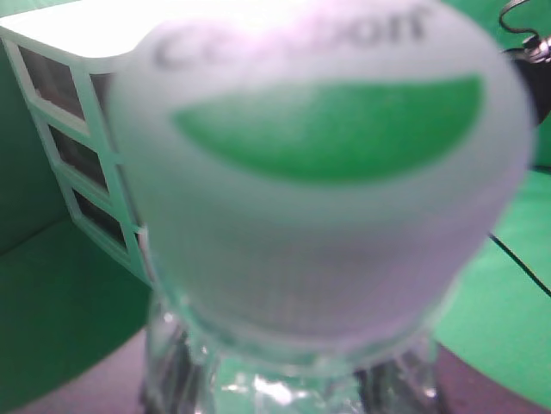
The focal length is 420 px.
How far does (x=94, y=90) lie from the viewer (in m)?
0.40

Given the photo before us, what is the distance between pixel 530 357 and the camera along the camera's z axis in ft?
1.48

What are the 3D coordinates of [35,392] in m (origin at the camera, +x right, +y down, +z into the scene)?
(-0.244, 0.203, 0.435)

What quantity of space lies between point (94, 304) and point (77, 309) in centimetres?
2.0

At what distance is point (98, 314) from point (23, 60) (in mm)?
313

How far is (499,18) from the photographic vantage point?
0.59 meters

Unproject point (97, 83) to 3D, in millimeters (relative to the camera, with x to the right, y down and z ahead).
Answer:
(-163, -100, 392)

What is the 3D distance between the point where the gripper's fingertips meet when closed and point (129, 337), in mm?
423

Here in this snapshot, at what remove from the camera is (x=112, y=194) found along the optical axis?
47.9 centimetres

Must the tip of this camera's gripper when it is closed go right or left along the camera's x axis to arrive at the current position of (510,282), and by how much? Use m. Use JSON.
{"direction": "right", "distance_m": 0.292}

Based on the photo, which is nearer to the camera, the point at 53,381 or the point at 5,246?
the point at 53,381

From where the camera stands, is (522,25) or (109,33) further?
(522,25)

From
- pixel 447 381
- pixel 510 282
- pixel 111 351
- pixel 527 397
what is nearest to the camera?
pixel 447 381

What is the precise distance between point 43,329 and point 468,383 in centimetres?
53.4

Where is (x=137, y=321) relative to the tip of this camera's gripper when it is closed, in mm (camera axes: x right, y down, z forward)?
(-166, 116, 383)

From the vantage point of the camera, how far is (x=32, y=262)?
58.3 centimetres

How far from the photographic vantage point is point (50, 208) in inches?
24.73

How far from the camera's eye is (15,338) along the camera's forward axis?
1.597 ft

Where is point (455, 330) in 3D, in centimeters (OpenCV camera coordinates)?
(20.4, 15.6, 48.3)

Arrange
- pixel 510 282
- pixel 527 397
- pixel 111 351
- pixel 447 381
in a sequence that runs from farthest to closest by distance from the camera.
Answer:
pixel 510 282 > pixel 111 351 > pixel 527 397 > pixel 447 381

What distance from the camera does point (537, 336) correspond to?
0.47 meters

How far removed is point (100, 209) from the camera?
56.8 cm

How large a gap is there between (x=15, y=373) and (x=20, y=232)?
0.723ft

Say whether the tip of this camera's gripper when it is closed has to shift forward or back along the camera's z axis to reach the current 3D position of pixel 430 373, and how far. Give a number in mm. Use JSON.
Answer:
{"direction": "back", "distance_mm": 42}

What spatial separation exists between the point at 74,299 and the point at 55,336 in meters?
0.05

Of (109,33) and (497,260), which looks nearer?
(109,33)

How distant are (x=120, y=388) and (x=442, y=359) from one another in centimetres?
6.3
